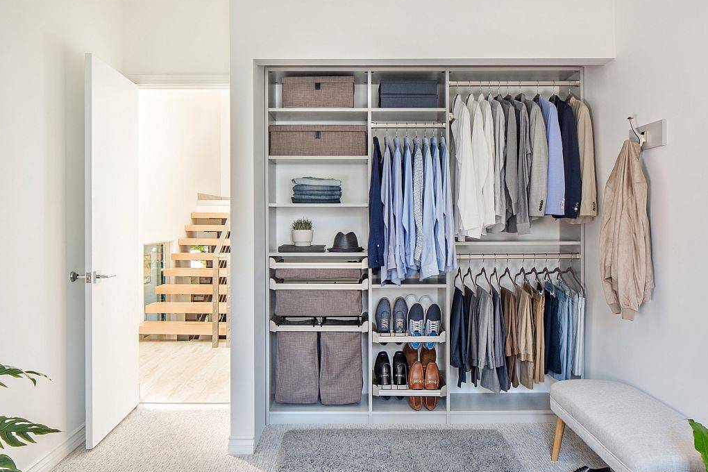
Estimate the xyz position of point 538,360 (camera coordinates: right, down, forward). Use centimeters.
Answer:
(107, 72, 294)

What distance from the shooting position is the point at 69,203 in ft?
9.23

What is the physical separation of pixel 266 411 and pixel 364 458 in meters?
0.72

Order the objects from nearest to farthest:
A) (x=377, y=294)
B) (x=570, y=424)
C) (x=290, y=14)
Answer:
1. (x=570, y=424)
2. (x=290, y=14)
3. (x=377, y=294)

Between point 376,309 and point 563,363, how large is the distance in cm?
114

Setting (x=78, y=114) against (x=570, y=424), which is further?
(x=78, y=114)

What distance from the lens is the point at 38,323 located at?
8.30 ft

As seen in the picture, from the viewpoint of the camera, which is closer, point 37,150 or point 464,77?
point 37,150

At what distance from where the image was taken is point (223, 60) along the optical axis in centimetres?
336

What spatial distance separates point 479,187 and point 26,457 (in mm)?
2580

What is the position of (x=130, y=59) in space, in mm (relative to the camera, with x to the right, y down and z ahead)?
(-1462, -1159, 3398)

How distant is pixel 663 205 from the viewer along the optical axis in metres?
2.26

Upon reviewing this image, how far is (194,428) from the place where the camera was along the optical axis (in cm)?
307

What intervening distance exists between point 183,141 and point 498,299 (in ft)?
16.3

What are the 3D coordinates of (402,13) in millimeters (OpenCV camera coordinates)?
(261, -1179, 2708)

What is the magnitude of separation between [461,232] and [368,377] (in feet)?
3.33

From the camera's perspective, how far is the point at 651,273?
231 cm

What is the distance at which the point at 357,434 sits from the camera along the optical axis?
2.87 meters

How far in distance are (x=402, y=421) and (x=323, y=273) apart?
39.2 inches

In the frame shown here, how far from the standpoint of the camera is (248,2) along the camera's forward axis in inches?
107

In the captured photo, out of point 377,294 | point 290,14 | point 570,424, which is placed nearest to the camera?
point 570,424

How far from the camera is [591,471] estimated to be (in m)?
2.27
